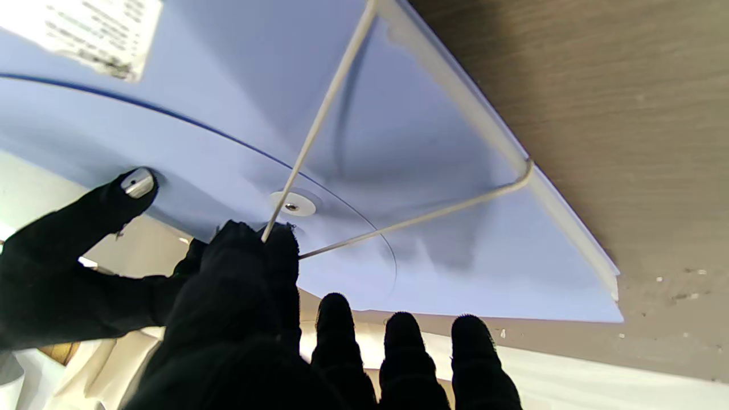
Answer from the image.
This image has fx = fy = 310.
How far is the spot at pixel x=633, y=369 from me, looking through this camera, in cm? Just the number. 35.9
Estimate the distance between the camera and the spot at pixel x=643, y=250. Measure in cm. Just the number. 15.8
From where this photo was taken, how far away is the spot at pixel x=606, y=41, in cm? Just the number. 8.2
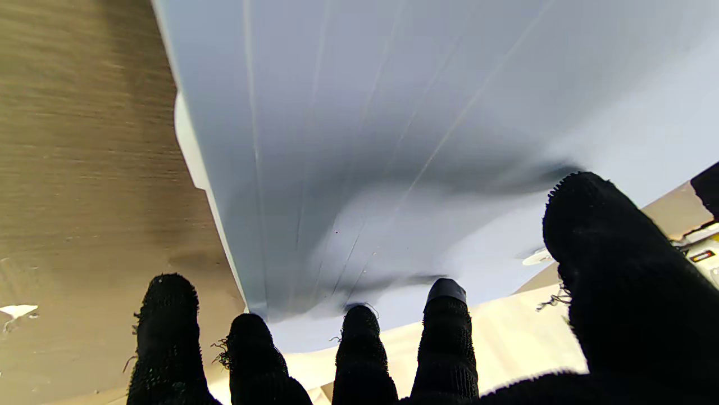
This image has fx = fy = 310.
How far is the spot at pixel x=222, y=304 from me, looking through this camera, in cm? Just the number. 20.7
Estimate the distance between the camera and the spot at pixel x=64, y=325. Measure in cm. Just the number. 16.6
From where this photo was taken, how far away is the blue sheet seen at x=394, y=140, in cm? Just the number. 7.6
